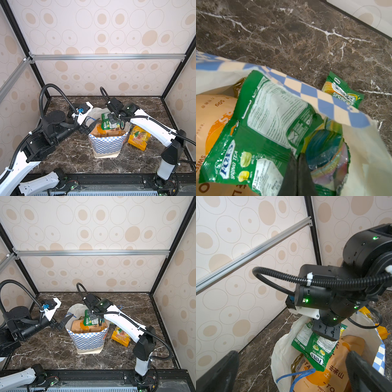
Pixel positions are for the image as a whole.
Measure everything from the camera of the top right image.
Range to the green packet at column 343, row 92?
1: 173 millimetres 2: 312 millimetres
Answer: 2: 312 millimetres
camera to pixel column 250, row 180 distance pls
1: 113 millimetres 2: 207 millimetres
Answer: 1: 113 millimetres
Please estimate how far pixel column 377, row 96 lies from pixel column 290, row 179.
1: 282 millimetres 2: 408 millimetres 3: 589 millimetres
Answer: 2: 408 millimetres
